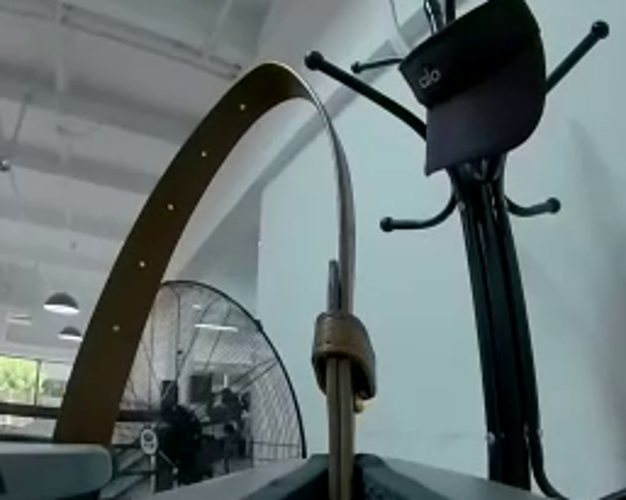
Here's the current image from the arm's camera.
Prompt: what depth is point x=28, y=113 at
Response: approximately 3033 millimeters

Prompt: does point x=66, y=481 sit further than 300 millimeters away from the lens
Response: no

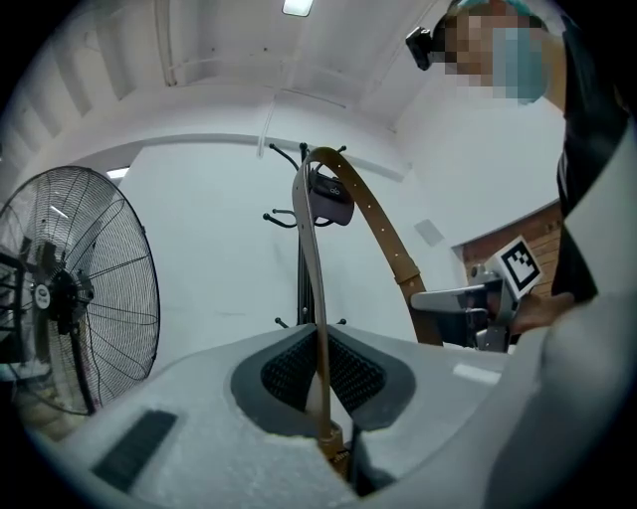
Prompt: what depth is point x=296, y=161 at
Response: approximately 966 millimeters

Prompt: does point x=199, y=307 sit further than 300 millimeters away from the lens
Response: yes

